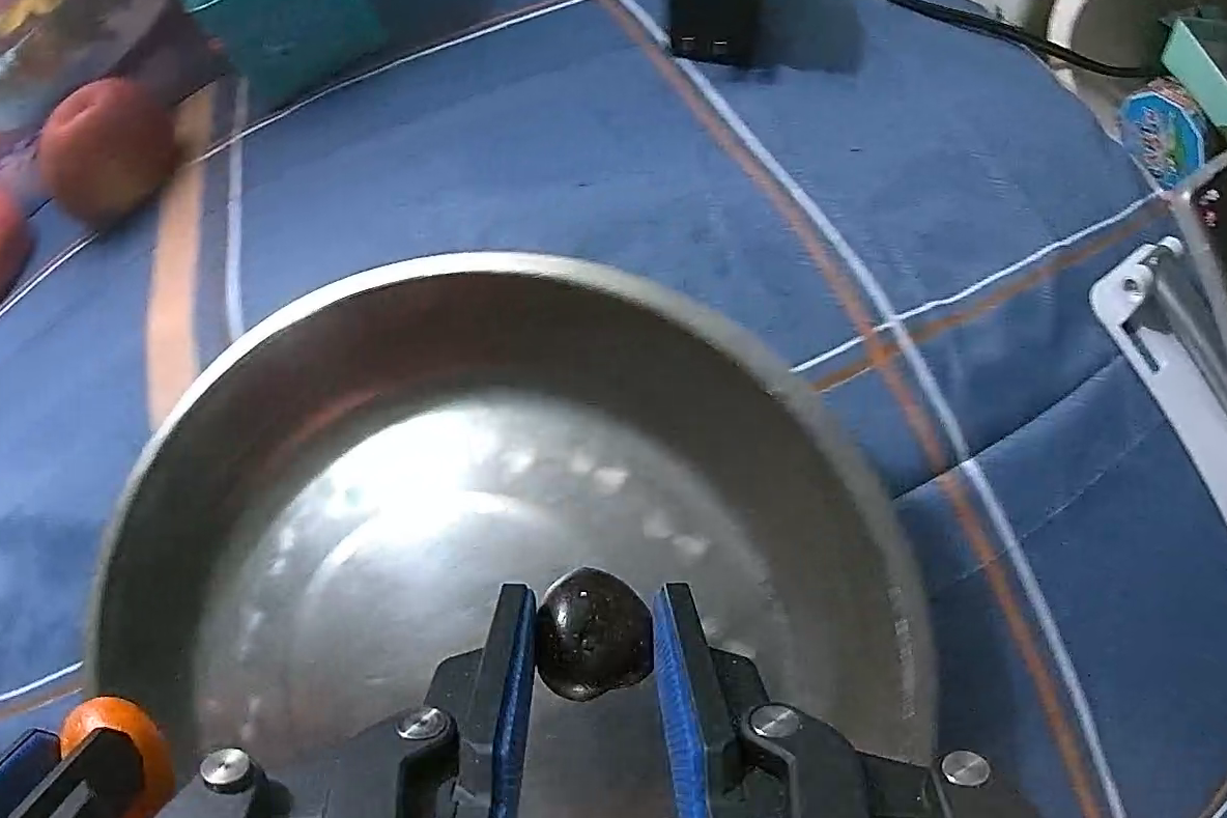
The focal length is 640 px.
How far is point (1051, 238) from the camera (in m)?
0.183
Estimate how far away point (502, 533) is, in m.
0.175
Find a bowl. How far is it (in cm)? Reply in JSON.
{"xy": [342, 340], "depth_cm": 17.6}
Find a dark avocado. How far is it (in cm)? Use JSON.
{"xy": [596, 648], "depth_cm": 11.3}
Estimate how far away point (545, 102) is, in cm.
22.9
